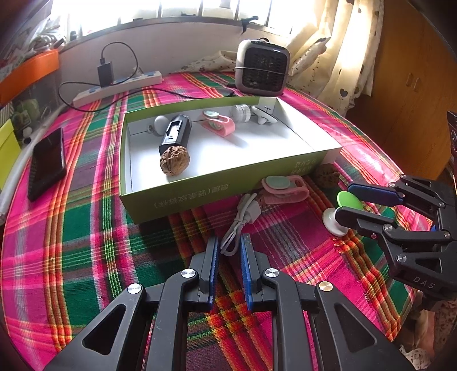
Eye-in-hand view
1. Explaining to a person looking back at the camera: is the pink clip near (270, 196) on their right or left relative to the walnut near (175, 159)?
left
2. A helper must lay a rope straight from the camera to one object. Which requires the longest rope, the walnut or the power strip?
the power strip
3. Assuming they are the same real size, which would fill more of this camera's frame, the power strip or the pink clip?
the pink clip
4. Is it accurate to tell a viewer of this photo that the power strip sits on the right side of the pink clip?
no
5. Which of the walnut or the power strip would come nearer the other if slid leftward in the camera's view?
the walnut
